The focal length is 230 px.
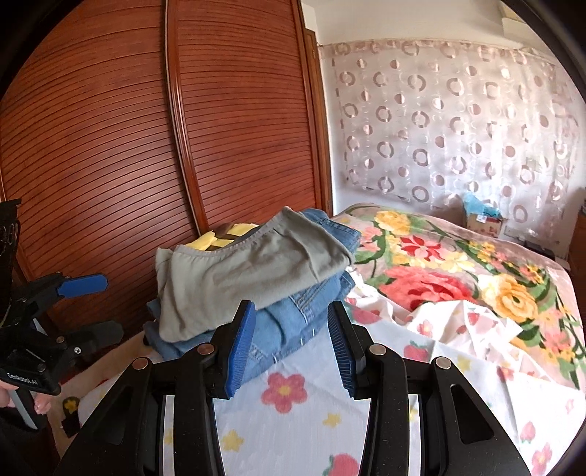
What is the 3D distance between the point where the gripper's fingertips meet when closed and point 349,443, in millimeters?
181

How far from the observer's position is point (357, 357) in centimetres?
7.7

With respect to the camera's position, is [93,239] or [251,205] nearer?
[93,239]

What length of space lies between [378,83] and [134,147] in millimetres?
1818

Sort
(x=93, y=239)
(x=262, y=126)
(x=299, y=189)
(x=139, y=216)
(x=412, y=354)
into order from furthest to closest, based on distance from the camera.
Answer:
(x=299, y=189), (x=262, y=126), (x=139, y=216), (x=93, y=239), (x=412, y=354)

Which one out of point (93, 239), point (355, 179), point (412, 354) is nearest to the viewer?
point (412, 354)

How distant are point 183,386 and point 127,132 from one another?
2.572 ft

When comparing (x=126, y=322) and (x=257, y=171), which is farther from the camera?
(x=257, y=171)

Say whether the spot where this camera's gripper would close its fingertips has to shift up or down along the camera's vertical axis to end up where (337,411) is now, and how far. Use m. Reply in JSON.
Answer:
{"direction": "down", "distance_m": 0.143}

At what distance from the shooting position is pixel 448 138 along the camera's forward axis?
1.277m

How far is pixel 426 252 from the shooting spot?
0.847 meters

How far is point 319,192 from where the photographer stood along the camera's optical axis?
1.307 meters

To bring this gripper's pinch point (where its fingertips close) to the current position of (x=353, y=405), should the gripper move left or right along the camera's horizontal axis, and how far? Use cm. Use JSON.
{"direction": "right", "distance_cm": 6.8}

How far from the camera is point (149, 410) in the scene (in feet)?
0.168

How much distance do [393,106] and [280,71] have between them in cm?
110.4

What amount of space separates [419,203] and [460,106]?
0.915 meters

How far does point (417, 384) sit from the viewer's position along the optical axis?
67mm

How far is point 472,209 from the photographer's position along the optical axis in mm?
1267

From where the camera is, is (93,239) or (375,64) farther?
(375,64)

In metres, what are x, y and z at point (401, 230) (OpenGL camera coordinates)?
(0.521, 0.102, -1.020)

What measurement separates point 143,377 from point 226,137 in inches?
35.80

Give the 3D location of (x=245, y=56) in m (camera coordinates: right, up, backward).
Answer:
(-0.197, 0.820, -0.698)

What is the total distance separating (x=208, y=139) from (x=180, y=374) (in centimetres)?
86.3

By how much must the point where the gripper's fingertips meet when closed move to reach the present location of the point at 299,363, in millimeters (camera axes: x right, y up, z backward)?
(8, -109, -149)

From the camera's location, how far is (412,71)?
1.175 meters

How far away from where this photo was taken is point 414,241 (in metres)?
0.930

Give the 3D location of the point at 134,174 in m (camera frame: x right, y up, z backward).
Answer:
(-0.506, 0.249, -0.582)
